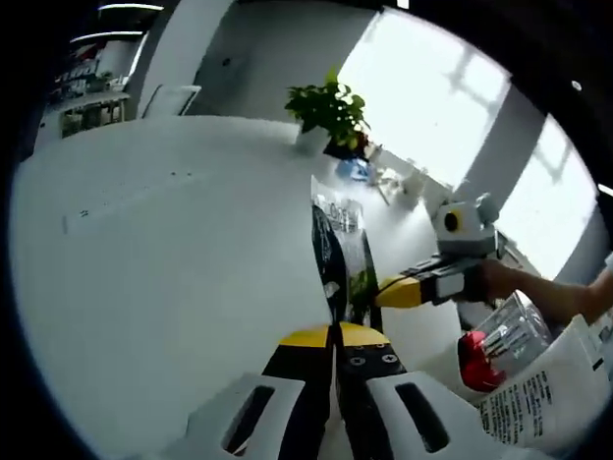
(1) what is distance of the pouch at (337, 255) to the camera
Report lengths in cm.
Solution: 15.1 cm
(2) Which of the potted plant at (330, 111) and the surface at (239, 80) is at the greater distance from the camera?
Solution: the surface at (239, 80)
(3) Need depth of the surface at (397, 202) from the camera. Report lengths in cm.
Solution: 75.3 cm
(4) Compared with the surface at (162, 132), is the surface at (458, 224) farther from the camera? Answer yes or no.
Solution: no
(5) What's the distance from my viewpoint to the surface at (275, 270)? Report lengths in cm.
Solution: 25.4 cm
